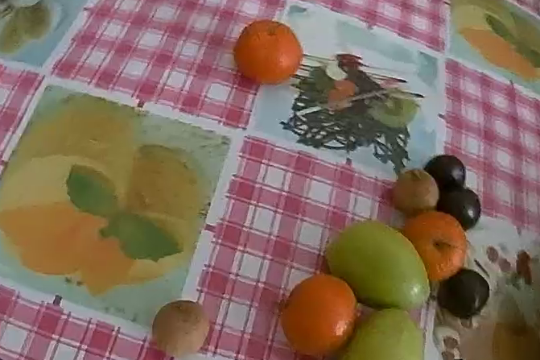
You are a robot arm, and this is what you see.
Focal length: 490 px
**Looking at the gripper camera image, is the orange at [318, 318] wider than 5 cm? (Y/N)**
N

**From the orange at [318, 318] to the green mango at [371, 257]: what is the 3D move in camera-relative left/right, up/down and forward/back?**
right: 3 cm, up: 2 cm, forward: 1 cm

